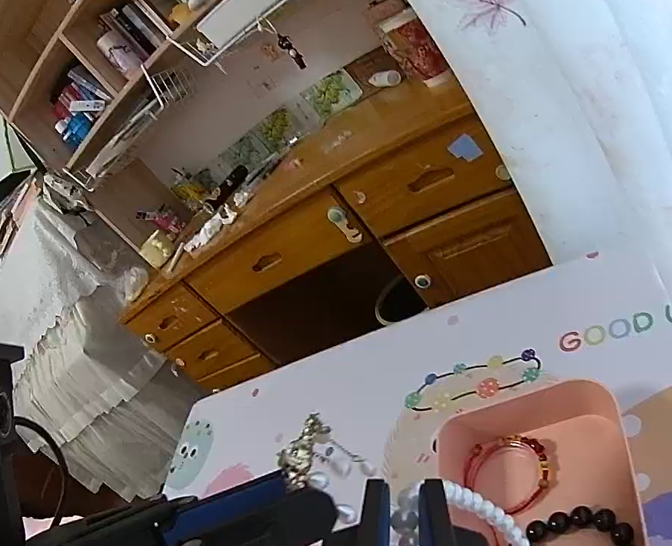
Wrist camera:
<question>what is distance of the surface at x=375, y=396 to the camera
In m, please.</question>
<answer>0.437 metres.</answer>
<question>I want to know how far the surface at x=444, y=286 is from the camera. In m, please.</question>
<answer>I'd say 0.955 metres.</answer>
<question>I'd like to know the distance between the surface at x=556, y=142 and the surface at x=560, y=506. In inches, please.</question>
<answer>roughly 12.2 inches</answer>
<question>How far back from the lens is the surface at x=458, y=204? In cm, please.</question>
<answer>I'd estimate 83.0 centimetres.</answer>
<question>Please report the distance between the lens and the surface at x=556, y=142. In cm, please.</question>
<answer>Close to 37.3 centimetres.</answer>
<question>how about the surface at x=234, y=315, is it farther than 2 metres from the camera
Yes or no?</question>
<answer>no</answer>
